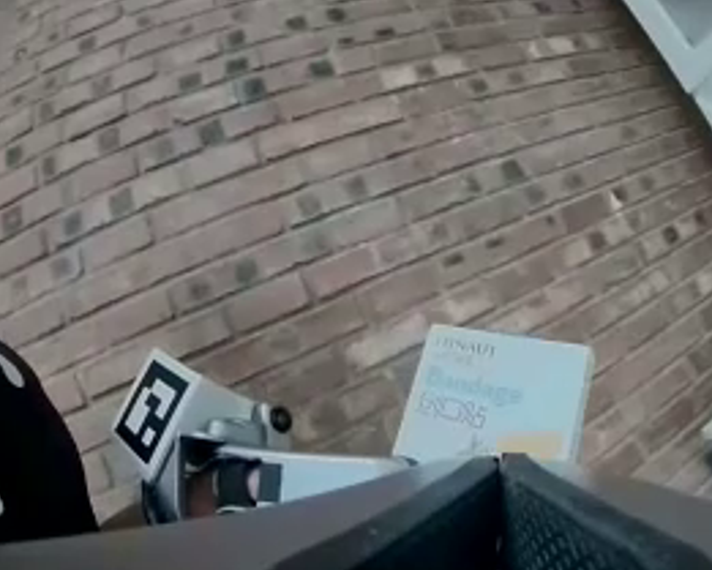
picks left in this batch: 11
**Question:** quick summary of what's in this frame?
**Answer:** A pale box with "Bandage" printed on it and a device with a square marker sit near the bottom of the view, against a brick-patterned surface.

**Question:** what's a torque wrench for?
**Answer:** It tightens a bolt or nut to a specific torque.

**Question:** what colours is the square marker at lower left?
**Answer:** black and white

**Question:** Say the depth of the box seen at [492, 394].
**Answer:** 18.3 centimetres

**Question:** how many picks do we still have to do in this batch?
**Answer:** There are 11 picks left in this batch.

